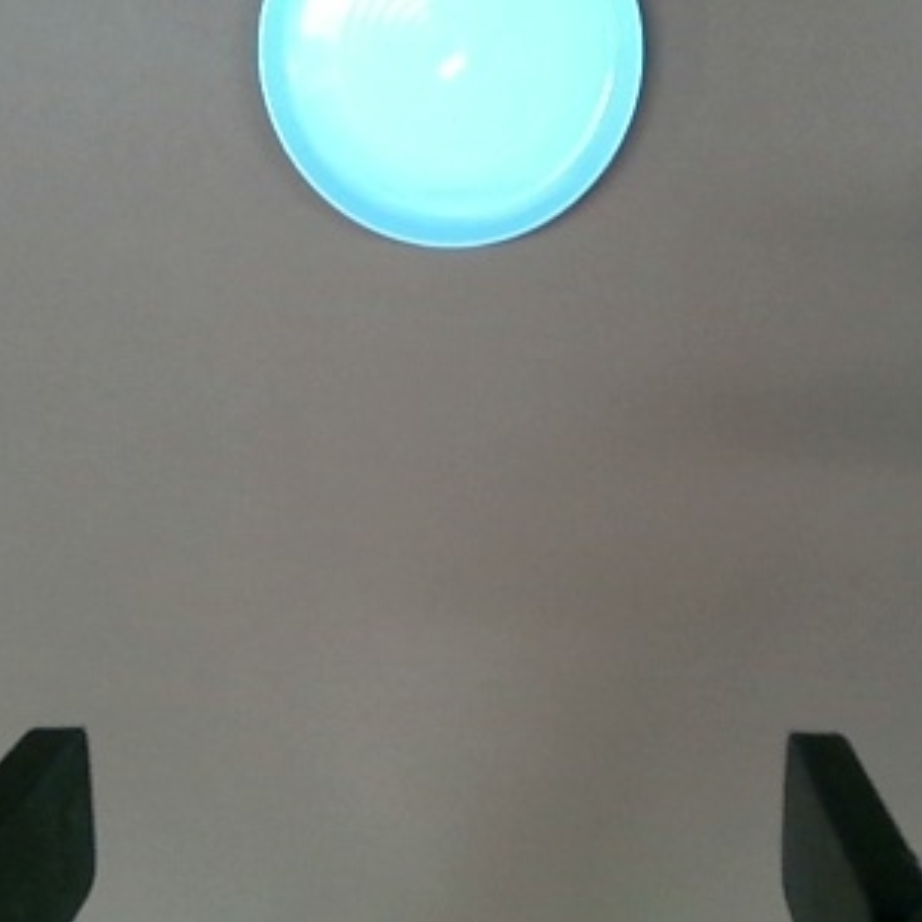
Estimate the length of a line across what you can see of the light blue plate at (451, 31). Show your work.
Actual size ≈ 18.4 cm
Edges: (260, 48), (640, 48)
Size in pixels = 640 − 260 = 380 px
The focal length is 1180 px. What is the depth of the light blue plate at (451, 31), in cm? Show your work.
Distance = focal length × actual size ÷ size in pixels = 1180 × 18.4 ÷ 380 = 57.1 cm
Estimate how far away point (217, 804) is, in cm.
68.3
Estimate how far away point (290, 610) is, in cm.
65.3
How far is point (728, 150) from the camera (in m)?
0.586
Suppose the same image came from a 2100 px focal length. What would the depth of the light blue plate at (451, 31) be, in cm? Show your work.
Distance = focal length × actual size ÷ size in pixels = 2100 × 18.4 ÷ 380 = 101.7 cm
